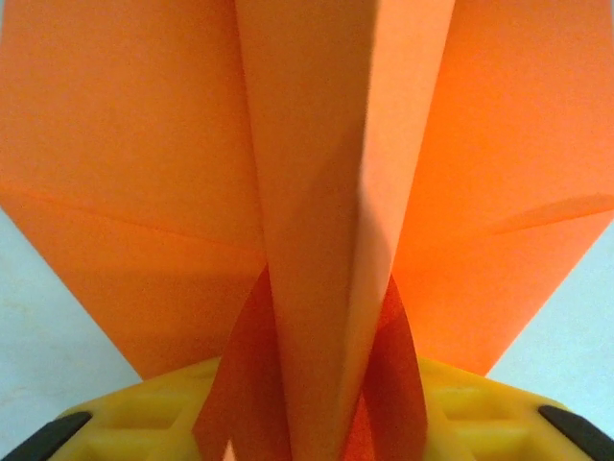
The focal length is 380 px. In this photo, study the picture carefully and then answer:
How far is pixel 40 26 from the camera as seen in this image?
68 mm

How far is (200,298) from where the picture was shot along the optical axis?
0.279 feet

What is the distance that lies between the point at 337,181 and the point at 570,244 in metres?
0.072

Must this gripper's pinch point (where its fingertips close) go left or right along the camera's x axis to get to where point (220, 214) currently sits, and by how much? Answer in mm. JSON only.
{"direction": "left", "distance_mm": 20}

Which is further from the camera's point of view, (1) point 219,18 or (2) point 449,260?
(2) point 449,260

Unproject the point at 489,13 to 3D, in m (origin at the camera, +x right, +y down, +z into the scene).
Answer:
(0.037, -0.044, 0.076)

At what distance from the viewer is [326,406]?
7.5cm

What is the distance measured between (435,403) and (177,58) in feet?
0.257

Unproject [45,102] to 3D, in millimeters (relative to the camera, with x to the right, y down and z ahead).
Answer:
(-50, -24, 71)

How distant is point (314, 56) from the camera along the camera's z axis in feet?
0.157

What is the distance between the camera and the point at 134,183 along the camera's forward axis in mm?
78

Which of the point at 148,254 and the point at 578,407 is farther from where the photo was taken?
the point at 578,407

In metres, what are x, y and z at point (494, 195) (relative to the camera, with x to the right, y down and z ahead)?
(0.044, -0.008, 0.088)

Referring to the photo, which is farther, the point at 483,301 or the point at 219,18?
the point at 483,301

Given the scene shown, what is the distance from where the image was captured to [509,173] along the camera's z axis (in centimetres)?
8.7

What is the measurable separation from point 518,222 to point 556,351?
0.125ft

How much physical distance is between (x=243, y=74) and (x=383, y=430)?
77 millimetres

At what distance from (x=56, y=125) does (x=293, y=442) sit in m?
0.085

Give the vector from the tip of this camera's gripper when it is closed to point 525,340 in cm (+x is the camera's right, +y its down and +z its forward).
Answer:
(5.5, -0.6, 0.3)

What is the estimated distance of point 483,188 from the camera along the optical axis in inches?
3.44

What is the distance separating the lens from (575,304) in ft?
0.316

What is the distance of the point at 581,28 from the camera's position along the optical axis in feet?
0.259

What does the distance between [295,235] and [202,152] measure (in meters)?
0.030

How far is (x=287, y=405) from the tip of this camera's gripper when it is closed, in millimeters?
12
